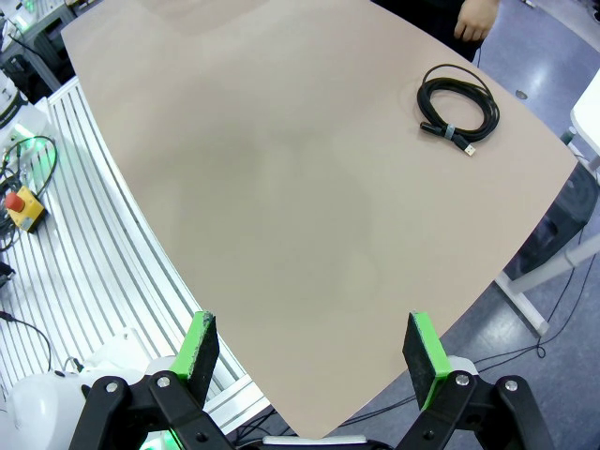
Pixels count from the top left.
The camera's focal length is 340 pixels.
Operator: Depth-wise, which is further back, the spot at pixel (53, 278) or the spot at pixel (318, 93)?
Robot: the spot at pixel (53, 278)
Operator: I need to know which is nearer the camera, the spot at pixel (519, 45) or the spot at pixel (352, 17).
Robot: the spot at pixel (352, 17)
Operator: how far between the spot at pixel (53, 278) and the spot at pixel (183, 39)
Robot: 0.566 meters
Operator: Please tell me the depth of the spot at pixel (310, 320) as seen from the camera.
Robot: 0.379 meters
Operator: For this image, is the camera closer to the spot at pixel (183, 39) or not, when compared with the spot at pixel (524, 301)? (yes/no)
Robot: yes
Operator: How far is it from the spot at pixel (310, 320) over to the spot at pixel (352, 17)?
Robot: 0.570 meters
Operator: Straight-line distance, the spot at pixel (519, 45) to the spot at pixel (318, 93)?
Robot: 2.272 meters
